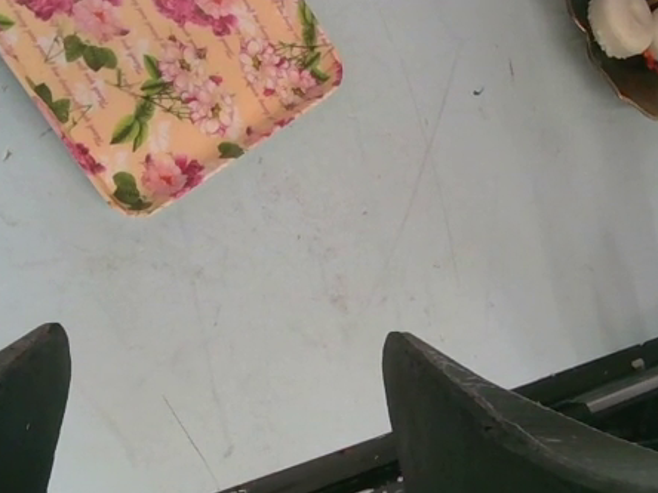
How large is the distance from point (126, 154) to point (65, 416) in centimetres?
17.6

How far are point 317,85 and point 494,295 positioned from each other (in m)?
0.23

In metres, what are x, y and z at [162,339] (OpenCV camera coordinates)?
(-0.112, 0.062, 0.414)

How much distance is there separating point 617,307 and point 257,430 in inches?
14.62

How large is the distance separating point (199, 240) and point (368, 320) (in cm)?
14.6

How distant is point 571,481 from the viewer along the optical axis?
0.07 meters

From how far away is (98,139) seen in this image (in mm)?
408

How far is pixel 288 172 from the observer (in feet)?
1.57

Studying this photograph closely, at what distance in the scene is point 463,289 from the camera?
543 mm

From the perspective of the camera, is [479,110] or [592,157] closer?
[479,110]

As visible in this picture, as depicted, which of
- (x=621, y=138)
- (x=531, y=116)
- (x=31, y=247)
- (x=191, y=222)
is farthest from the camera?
(x=621, y=138)

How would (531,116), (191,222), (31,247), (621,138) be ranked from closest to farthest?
(31,247)
(191,222)
(531,116)
(621,138)

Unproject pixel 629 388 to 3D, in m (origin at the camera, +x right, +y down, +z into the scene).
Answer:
(0.266, 0.129, 0.614)

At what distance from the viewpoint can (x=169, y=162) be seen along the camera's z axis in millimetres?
430

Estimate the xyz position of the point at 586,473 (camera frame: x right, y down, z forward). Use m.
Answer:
(0.028, 0.025, 0.073)

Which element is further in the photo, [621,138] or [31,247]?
[621,138]

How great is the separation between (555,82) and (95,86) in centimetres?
42.1

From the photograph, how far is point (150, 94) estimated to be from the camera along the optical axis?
429 mm

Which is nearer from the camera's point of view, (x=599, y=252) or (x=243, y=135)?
(x=243, y=135)

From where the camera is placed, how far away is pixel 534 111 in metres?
0.61

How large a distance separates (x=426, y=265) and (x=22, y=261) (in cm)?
30.8

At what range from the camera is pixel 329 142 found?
499mm

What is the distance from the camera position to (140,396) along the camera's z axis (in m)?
0.40
